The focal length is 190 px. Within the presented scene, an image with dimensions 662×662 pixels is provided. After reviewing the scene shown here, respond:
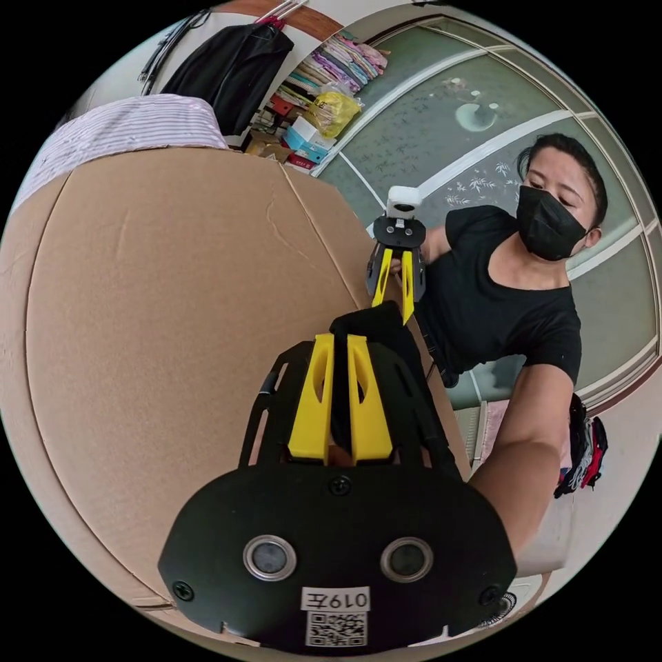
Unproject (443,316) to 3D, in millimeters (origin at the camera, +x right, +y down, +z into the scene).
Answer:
(363, -68, 585)

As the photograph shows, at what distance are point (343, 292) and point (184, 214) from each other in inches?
13.14

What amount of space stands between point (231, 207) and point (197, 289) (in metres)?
0.19

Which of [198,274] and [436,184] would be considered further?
[436,184]

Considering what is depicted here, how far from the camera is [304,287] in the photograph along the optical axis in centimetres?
33.5

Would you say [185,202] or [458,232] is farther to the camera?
[458,232]

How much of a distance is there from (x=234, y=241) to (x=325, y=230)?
24.9 cm

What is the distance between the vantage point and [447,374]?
2.174 feet

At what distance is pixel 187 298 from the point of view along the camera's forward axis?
0.661ft

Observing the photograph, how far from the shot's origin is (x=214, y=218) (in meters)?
0.26

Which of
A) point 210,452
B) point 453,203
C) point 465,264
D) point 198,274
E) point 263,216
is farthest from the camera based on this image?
point 453,203

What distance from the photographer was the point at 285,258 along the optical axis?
32.9 cm

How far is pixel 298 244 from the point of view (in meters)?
0.36

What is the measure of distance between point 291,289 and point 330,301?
83 mm

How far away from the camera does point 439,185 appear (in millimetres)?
1203

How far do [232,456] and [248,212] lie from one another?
0.40 meters

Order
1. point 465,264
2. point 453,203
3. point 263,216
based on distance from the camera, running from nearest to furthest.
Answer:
point 263,216
point 465,264
point 453,203

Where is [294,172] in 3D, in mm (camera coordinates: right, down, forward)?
(-123, -507, 465)

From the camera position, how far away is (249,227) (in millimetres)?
297

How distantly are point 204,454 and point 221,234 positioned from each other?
31.1cm

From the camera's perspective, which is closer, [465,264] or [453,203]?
[465,264]

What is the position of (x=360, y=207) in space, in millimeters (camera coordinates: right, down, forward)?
(296, -1399, 1836)

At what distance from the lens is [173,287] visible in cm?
19.2
